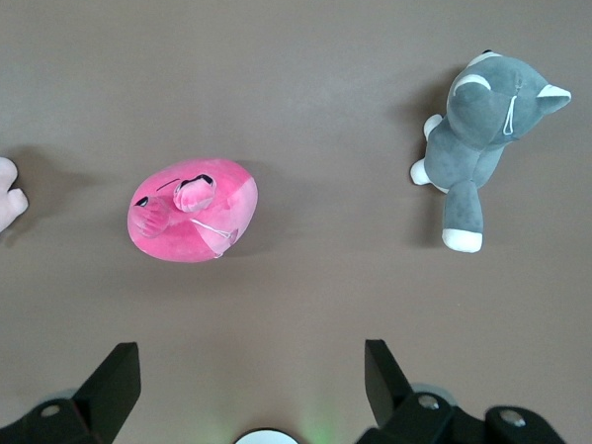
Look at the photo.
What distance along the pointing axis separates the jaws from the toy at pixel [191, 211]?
About 28.4 centimetres along the axis.
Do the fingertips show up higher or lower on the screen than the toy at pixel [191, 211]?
The fingertips are lower in the shot.
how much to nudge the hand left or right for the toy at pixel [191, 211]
About 8.7 centimetres left.
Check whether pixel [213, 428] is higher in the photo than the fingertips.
No.
